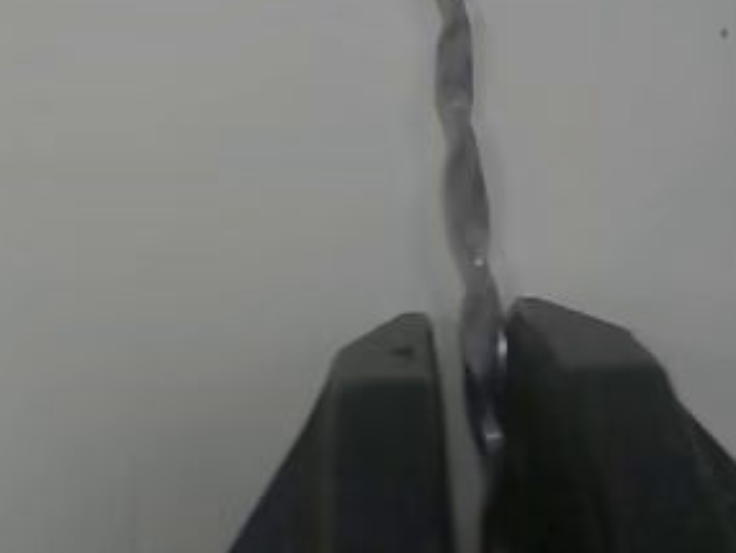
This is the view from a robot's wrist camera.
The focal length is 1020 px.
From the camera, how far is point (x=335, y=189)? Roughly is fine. ~11 centimetres
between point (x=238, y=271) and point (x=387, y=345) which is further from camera point (x=238, y=271)
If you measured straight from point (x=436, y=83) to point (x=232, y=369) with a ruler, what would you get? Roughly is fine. ~4 centimetres
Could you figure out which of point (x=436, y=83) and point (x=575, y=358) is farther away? point (x=436, y=83)
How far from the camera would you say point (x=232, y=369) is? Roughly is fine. ~10 centimetres
